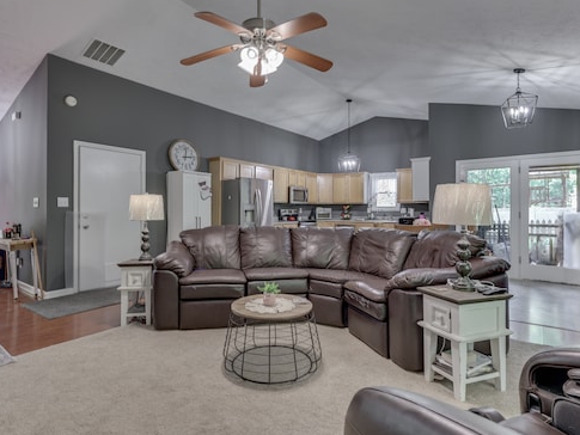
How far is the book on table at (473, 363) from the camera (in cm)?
232.2
